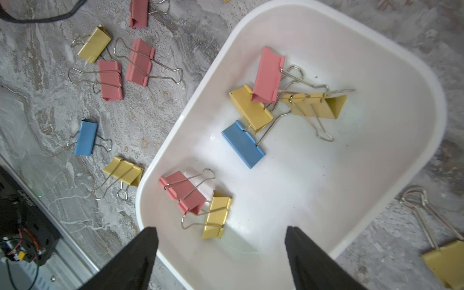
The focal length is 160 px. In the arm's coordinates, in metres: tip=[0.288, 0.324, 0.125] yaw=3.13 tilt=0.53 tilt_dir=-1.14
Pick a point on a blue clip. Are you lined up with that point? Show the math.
Blue clip: pixel (239, 138)
Going straight down, the gripper lands at: (244, 188)
Offset right in the image ≈ -0.005 m
Offset up in the image ≈ 0.058 m
Image right, in the arm's axes = (cos(yaw), sin(yaw)) = (cos(3.13), sin(3.13)) = (-1.000, 0.012)
Image up, in the arm's axes = (-sin(yaw), cos(yaw)) = (-0.012, -1.000)
Move = offset right × image right + offset up × image up = -0.005 × (-1.000, 0.012) + 0.058 × (-0.012, -1.000) = (0.004, -0.058) m
Target = tip + move = (0.288, 0.324) + (0.004, -0.058) = (0.292, 0.266) m
Distance to move = √(0.004² + (-0.058)²) = 0.058 m
Lined up (within 0.02 m)? 0.058 ≥ 0.02, so no
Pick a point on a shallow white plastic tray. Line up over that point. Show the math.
Shallow white plastic tray: pixel (321, 186)
Going straight down, the gripper lands at: (244, 188)
Offset right in the image ≈ 0.085 m
Offset up in the image ≈ 0.009 m
Image right, in the arm's axes = (cos(yaw), sin(yaw)) = (cos(3.13), sin(3.13)) = (-1.000, 0.012)
Image up, in the arm's axes = (-sin(yaw), cos(yaw)) = (-0.012, -1.000)
Move = offset right × image right + offset up × image up = 0.085 × (-1.000, 0.012) + 0.009 × (-0.012, -1.000) = (-0.085, -0.008) m
Target = tip + move = (0.288, 0.324) + (-0.085, -0.008) = (0.203, 0.316) m
Distance to move = √((-0.085)² + (-0.008)²) = 0.085 m
Lined up to begin with (within 0.02 m)? 0.085 ≥ 0.02, so no
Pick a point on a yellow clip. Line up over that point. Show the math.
Yellow clip: pixel (257, 115)
Going straight down, the gripper lands at: (244, 188)
Offset right in the image ≈ 0.015 m
Offset up in the image ≈ 0.080 m
Image right, in the arm's axes = (cos(yaw), sin(yaw)) = (cos(3.13), sin(3.13)) = (-1.000, 0.012)
Image up, in the arm's axes = (-sin(yaw), cos(yaw)) = (-0.012, -1.000)
Move = offset right × image right + offset up × image up = 0.015 × (-1.000, 0.012) + 0.080 × (-0.012, -1.000) = (-0.016, -0.080) m
Target = tip + move = (0.288, 0.324) + (-0.016, -0.080) = (0.272, 0.244) m
Distance to move = √((-0.016)² + (-0.080)²) = 0.082 m
Lined up to begin with (within 0.02 m)? 0.082 ≥ 0.02, so no
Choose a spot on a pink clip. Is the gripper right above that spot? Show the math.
Pink clip: pixel (266, 83)
Going straight down, the gripper lands at: (244, 188)
Offset right in the image ≈ 0.026 m
Offset up in the image ≈ 0.109 m
Image right, in the arm's axes = (cos(yaw), sin(yaw)) = (cos(3.13), sin(3.13)) = (-1.000, 0.012)
Image up, in the arm's axes = (-sin(yaw), cos(yaw)) = (-0.012, -1.000)
Move = offset right × image right + offset up × image up = 0.026 × (-1.000, 0.012) + 0.109 × (-0.012, -1.000) = (-0.027, -0.109) m
Target = tip + move = (0.288, 0.324) + (-0.027, -0.109) = (0.261, 0.215) m
Distance to move = √((-0.027)² + (-0.109)²) = 0.112 m
Lined up (within 0.02 m)? 0.112 ≥ 0.02, so no
